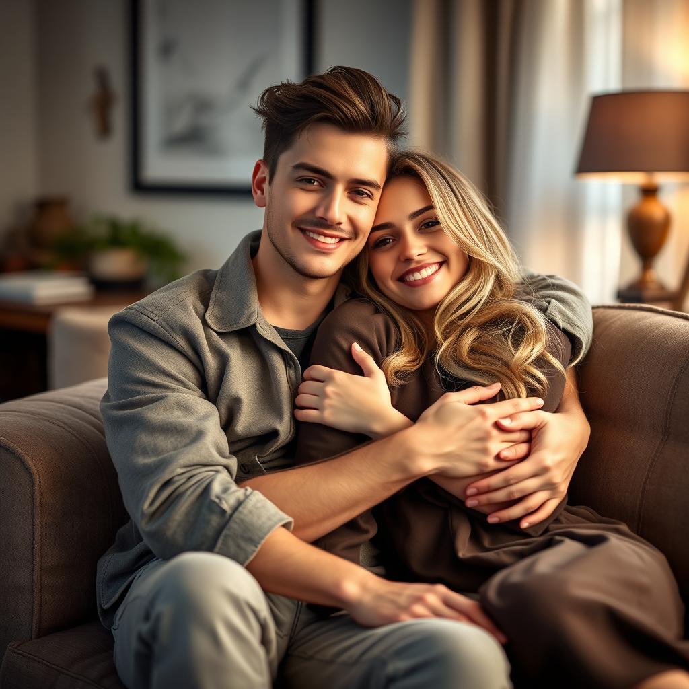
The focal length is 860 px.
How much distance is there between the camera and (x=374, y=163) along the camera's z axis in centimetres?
168

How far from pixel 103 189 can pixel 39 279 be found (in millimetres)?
941

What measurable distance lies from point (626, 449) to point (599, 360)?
20 centimetres

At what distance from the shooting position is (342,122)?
1643 millimetres

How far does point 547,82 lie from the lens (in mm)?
3371

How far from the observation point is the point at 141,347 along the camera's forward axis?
1506mm

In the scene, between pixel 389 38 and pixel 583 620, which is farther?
pixel 389 38

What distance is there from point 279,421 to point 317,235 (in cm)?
37

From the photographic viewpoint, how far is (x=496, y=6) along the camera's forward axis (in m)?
3.48

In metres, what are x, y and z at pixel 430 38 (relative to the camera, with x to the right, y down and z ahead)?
(0.36, -1.28, 3.58)

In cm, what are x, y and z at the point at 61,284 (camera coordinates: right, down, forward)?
(-136, -29, 412)

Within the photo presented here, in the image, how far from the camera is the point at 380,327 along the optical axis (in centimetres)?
164

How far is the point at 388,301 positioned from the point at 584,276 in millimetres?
1883

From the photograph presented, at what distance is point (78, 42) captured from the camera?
488 centimetres

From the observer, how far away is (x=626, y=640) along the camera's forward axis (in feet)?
3.96

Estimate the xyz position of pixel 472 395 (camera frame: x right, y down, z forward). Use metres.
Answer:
(0.23, 0.09, 1.54)

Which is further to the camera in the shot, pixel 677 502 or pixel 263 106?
pixel 263 106

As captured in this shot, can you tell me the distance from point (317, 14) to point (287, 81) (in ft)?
7.96

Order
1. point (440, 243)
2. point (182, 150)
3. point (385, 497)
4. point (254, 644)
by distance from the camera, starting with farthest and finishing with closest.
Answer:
point (182, 150) → point (440, 243) → point (385, 497) → point (254, 644)

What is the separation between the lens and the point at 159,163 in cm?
460

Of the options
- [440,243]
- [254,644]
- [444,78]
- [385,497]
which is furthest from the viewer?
[444,78]

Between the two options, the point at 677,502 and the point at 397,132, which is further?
the point at 397,132

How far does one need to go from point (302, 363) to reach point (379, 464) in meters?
0.35
